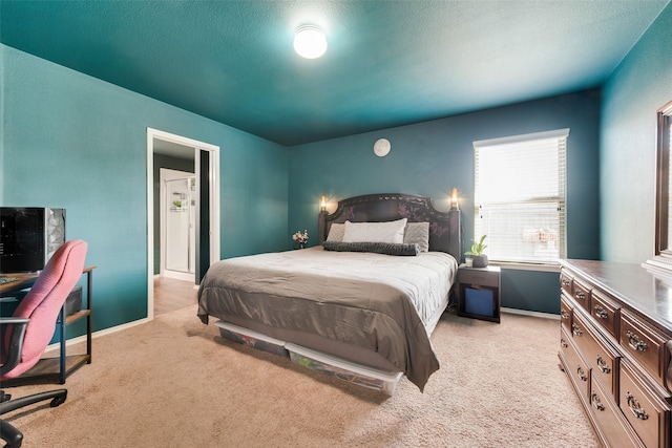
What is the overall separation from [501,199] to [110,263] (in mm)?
4614

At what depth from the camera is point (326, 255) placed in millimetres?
3158

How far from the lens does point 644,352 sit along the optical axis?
943mm

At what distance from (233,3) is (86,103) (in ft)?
6.57

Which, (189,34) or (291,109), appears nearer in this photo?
(189,34)

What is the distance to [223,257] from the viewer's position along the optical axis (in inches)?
156

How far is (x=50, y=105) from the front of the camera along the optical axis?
7.85 feet

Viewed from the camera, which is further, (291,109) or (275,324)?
(291,109)

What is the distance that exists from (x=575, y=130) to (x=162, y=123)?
483 cm

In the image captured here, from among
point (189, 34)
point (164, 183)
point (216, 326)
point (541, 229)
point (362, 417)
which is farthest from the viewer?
point (164, 183)

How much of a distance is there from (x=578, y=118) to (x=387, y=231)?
97.3 inches

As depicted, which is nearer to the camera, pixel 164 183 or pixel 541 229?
pixel 541 229

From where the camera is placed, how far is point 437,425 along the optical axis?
1471 millimetres

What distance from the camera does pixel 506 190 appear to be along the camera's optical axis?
11.1 ft

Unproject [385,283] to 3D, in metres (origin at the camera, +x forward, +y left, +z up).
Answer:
(1.71, -0.32, -0.39)

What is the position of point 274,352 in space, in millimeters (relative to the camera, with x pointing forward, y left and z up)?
(2215, 517, -1077)

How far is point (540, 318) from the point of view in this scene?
3104mm

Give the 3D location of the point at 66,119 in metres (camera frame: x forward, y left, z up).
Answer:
(2.48, 2.54, 0.99)

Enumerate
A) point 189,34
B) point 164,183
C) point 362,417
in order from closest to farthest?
point 362,417 < point 189,34 < point 164,183

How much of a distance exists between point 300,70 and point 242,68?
55 cm

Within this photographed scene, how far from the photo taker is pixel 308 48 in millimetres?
1985

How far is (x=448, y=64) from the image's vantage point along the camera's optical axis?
7.90 ft

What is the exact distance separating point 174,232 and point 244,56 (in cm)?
439
